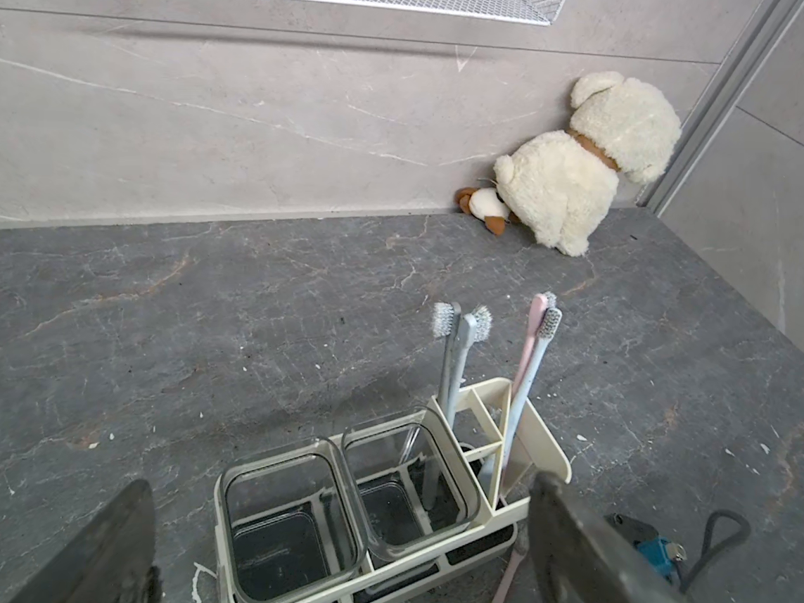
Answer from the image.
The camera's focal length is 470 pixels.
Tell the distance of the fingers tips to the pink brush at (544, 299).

280mm

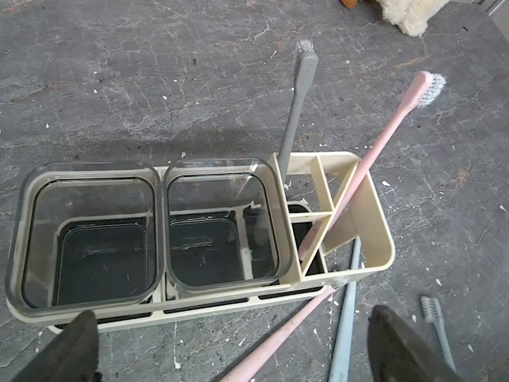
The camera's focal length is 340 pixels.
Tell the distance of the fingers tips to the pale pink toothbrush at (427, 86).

178mm

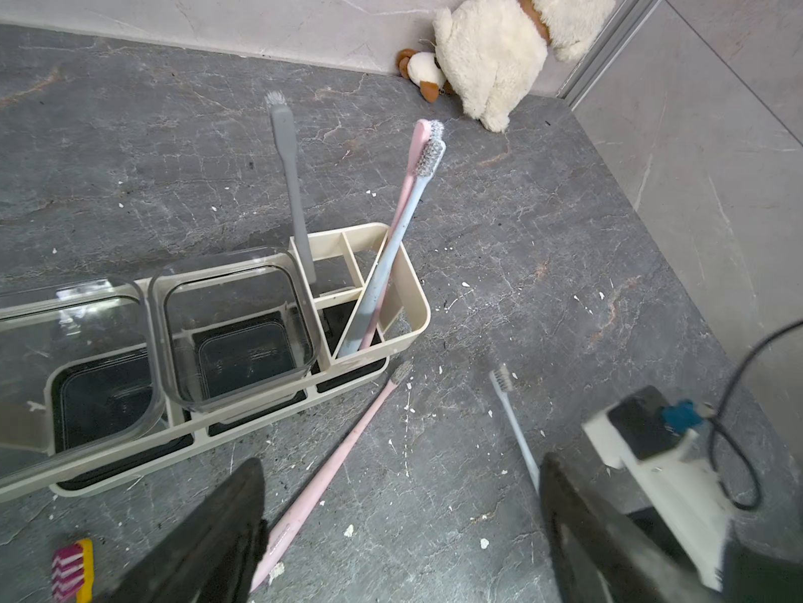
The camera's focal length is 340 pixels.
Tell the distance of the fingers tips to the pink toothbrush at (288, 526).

192mm

